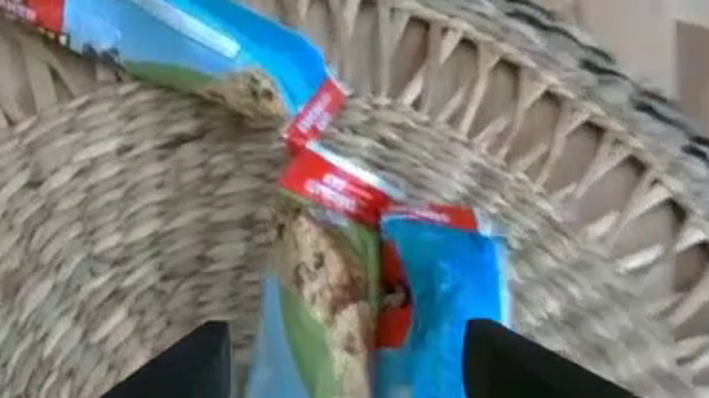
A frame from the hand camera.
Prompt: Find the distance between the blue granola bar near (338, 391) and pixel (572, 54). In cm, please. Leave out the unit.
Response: 15.1

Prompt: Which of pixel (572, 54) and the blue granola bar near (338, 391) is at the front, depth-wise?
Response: blue granola bar near (338, 391)

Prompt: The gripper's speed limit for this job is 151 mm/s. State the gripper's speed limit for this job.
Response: 151 mm/s

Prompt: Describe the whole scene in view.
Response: Several shiny snack-bar wrappers in blue and red, some with green areas and pictures of a baked bar, lie on a round woven mat or basket of natural fibre. The weave has an open, lattice-like band near its edge. Two dark gripper fingers reach in from the bottom, and the image is somewhat blurry.

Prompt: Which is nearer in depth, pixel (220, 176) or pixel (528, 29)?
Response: pixel (220, 176)

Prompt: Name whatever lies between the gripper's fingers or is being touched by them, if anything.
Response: nothing clearly held; wrappers lie between the fingers

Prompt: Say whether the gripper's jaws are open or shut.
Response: The jaws are open, with a wide gap between them.

